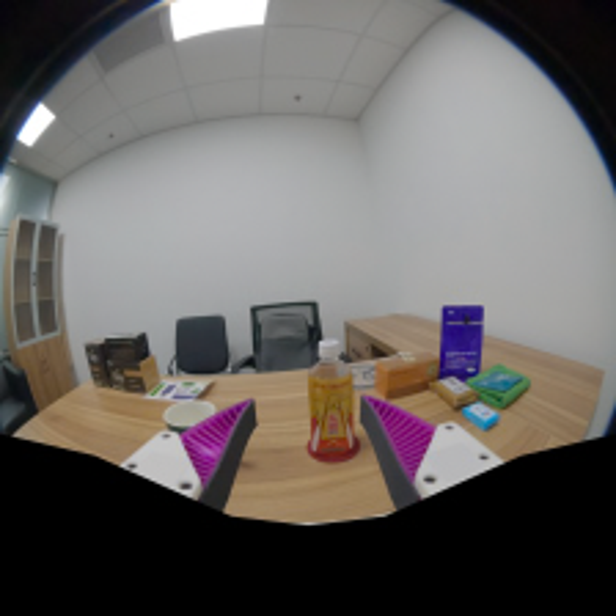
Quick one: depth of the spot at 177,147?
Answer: I'd say 1.5m.
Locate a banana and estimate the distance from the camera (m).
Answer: The camera can't see the banana from here.
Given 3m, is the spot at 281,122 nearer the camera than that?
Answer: yes
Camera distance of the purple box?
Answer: About 0.5m.
